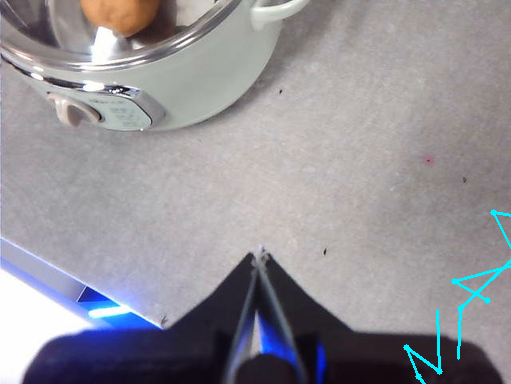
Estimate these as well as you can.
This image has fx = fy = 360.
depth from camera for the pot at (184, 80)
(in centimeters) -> 26.8 centimeters
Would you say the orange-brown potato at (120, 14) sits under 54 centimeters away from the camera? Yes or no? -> yes
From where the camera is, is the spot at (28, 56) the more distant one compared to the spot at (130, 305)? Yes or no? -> no
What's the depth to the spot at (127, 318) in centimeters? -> 34.4 centimeters
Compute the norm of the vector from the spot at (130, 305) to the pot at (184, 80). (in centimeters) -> 21.7 centimeters
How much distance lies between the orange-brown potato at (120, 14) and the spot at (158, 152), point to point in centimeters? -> 12.8 centimeters
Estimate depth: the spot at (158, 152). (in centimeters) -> 36.7 centimeters
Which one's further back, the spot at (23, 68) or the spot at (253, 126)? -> the spot at (253, 126)
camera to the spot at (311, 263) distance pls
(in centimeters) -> 34.3 centimeters
